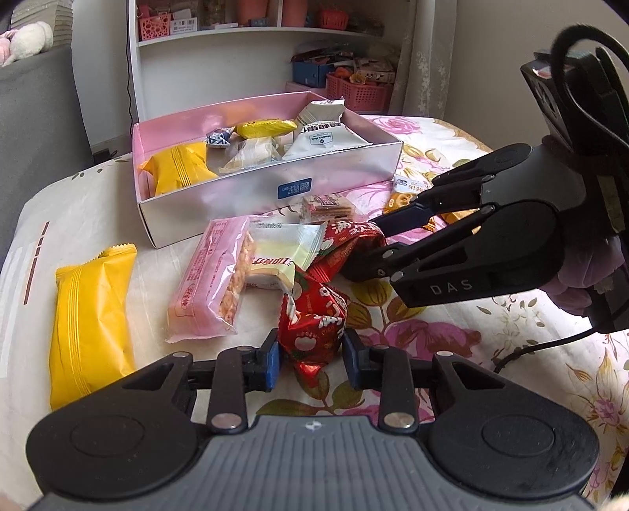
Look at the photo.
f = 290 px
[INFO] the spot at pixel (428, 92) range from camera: 79 cm
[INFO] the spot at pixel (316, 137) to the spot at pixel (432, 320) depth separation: 6 cm
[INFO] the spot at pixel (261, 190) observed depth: 22 cm
